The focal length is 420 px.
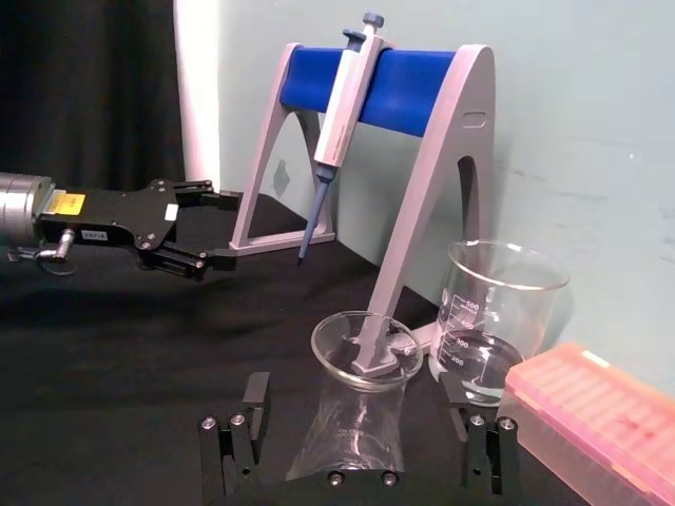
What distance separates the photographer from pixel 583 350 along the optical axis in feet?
1.12

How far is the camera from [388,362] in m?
0.18

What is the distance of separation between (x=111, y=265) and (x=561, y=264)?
50.1cm

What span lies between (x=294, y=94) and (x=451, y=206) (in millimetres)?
226

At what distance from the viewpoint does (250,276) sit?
0.52m

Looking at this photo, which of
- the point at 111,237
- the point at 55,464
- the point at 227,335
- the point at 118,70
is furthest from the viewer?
the point at 118,70

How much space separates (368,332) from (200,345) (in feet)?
0.82

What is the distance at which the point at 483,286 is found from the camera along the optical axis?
0.31 meters

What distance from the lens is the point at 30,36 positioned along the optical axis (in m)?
0.80

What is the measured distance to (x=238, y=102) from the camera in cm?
90.7

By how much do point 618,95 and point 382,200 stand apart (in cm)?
29.9

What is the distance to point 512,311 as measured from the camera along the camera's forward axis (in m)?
0.31

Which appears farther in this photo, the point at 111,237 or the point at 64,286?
the point at 64,286

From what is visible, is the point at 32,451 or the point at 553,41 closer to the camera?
the point at 32,451

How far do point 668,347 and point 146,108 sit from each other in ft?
3.35

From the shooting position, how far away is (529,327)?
1.040 ft

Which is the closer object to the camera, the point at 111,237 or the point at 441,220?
the point at 111,237

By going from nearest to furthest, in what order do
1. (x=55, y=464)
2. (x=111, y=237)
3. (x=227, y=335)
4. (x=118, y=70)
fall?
(x=55, y=464) → (x=111, y=237) → (x=227, y=335) → (x=118, y=70)

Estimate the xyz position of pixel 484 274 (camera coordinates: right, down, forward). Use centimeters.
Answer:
(14.0, 2.0, 38.7)

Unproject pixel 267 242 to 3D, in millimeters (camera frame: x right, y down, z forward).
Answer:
(-96, -15, 594)

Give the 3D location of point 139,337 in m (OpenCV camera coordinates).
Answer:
(-0.184, 0.080, 0.391)

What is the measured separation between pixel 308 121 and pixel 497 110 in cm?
26.3

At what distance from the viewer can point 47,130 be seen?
0.87 metres
